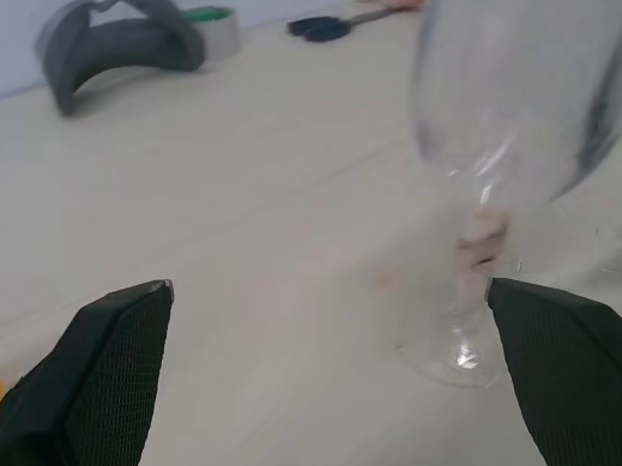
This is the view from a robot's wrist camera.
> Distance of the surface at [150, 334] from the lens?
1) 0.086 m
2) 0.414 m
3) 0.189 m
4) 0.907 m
1)
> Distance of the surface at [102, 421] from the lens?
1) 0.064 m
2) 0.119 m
1)
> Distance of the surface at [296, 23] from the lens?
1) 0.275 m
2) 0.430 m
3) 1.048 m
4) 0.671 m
4)
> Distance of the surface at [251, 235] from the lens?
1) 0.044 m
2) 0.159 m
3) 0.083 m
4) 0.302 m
4)
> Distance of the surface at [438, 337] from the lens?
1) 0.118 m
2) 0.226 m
2)
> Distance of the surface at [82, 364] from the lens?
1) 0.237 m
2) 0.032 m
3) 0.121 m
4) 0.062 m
4)
